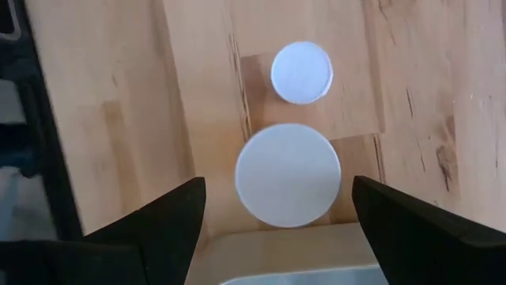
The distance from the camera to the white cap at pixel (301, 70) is 4 inches.
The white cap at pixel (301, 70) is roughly 1 inch across.
